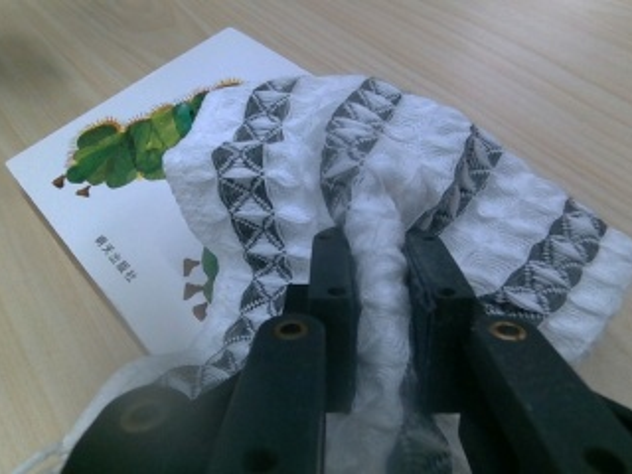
farther object (pixel 204,123 | the picture book @ 115,212): The picture book @ 115,212.
farther object (pixel 631,198 | the white cloth @ 392,168): Pixel 631,198.
farther object (pixel 609,46 | pixel 486,279): Pixel 609,46.
farther object (pixel 384,97 | pixel 522,117): Pixel 522,117.
